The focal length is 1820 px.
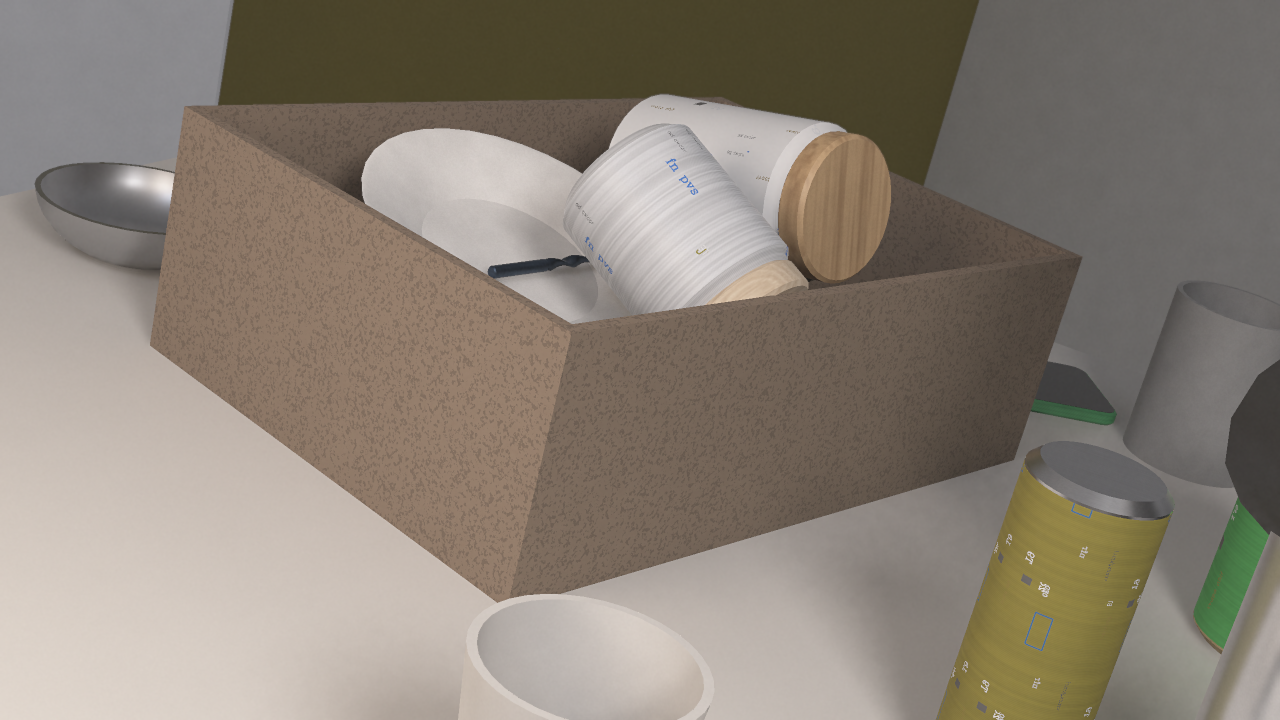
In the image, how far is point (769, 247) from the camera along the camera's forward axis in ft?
2.567

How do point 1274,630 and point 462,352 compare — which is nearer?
point 1274,630

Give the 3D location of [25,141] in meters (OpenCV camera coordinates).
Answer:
(-0.724, -0.258, 2.145)

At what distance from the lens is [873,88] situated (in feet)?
13.250

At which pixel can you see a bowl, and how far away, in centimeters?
(110, 204), 100.2 centimeters

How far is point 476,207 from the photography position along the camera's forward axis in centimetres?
88.1

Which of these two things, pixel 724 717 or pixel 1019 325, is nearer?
pixel 724 717

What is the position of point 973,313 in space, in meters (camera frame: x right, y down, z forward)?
(0.164, -0.023, 0.893)

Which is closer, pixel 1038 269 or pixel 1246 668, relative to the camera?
pixel 1246 668

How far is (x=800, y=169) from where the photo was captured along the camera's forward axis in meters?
0.841

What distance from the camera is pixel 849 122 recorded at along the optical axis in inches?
159.25

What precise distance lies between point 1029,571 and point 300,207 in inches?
13.66

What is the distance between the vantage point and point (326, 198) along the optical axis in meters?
0.766

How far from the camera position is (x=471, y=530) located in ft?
2.387

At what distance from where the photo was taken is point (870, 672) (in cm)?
74.0

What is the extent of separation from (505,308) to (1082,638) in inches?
9.66

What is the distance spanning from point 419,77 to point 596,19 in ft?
1.272

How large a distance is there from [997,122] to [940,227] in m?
3.140
